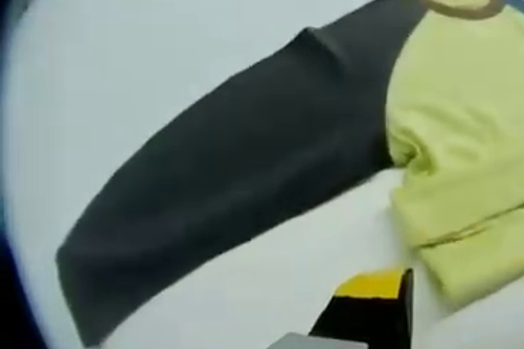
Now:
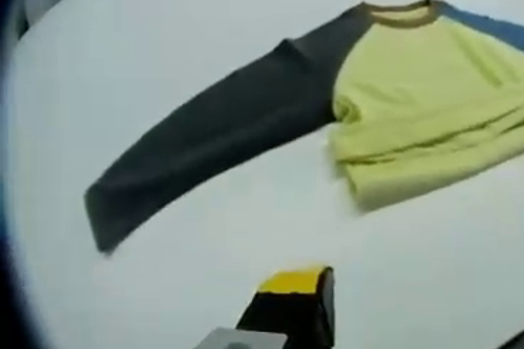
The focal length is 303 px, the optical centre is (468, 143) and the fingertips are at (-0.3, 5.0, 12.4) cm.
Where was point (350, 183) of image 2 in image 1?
[429, 271]
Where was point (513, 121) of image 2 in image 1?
out of view
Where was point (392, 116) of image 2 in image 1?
[480, 162]
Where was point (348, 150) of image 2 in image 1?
[427, 227]
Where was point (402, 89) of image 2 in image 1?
[480, 112]
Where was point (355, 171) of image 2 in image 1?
[437, 255]
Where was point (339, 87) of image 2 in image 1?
[394, 111]
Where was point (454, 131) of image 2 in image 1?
out of view
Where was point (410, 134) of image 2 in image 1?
[505, 190]
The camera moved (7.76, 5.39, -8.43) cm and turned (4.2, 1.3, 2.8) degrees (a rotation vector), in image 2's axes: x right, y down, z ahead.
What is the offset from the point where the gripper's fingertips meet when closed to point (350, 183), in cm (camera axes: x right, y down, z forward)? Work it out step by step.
Same point in image 1: (429, 271)
Lens distortion: small
Without the rotation = (429, 271) rotated by (-4.2, -1.3, -2.8) degrees = (428, 301)
Parallax in y = 301 − 183 = 118 px
Pixels from centre = 301 − 143 = 158 px
Depth = (focal length × move down − pixels from centre × move ahead) / parallax = (303 × 5.39 − 158 × (-8.43)) / 118 = (1633.17 − (-1331.94)) / 118 = 2965.11 / 118 = 25.1 cm
Right of the camera ≈ -10.3 cm
Down from the camera ≈ 3.5 cm
From the fingertips = (right, down, depth) − fingertips = (-10.3, 3.5, 25.1) − (-0.3, 5.0, 12.4) = (-10.0, -1.5, 12.7) cm
If I closed now, would that point be between the fingertips? no
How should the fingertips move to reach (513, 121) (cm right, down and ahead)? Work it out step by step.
Same point in image 1: out of view, so can't triangulate
Depth ≈ 34.6 cm
Right of the camera = (x − centre x) × depth / focal length = (513 − 468) × 34.6 / 303 = 5.1 cm
Down from the camera = (y − centre y) × depth / focal length = (121 − 143) × 34.6 / 303 = -2.5 cm
From the fingertips = (right, down, depth) − fingertips = (5.1, -2.5, 34.6) − (-0.3, 5.0, 12.4) = (5.4, -7.5, 22.2) cm
If I closed now, would that point be between the fingertips? no
